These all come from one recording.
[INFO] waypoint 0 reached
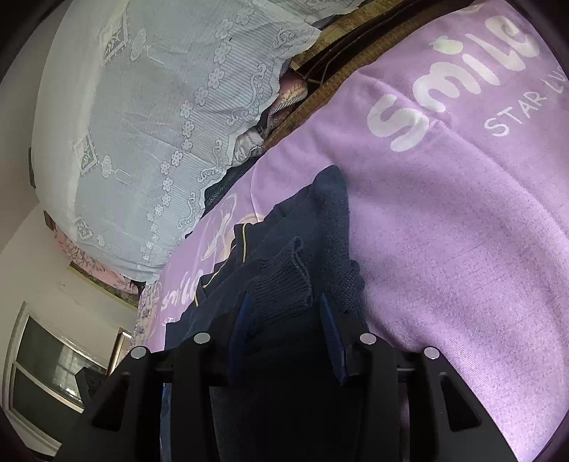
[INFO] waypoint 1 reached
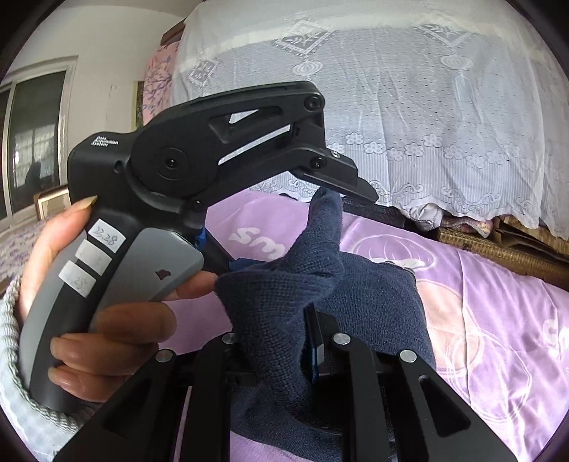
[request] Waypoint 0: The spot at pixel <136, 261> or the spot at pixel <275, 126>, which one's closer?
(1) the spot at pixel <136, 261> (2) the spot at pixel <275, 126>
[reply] (2) the spot at pixel <275, 126>
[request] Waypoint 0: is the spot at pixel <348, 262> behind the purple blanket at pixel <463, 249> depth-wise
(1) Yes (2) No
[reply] (1) Yes
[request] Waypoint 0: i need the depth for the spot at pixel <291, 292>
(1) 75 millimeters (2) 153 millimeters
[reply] (2) 153 millimeters
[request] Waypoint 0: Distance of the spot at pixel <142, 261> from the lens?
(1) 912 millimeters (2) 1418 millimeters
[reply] (1) 912 millimeters
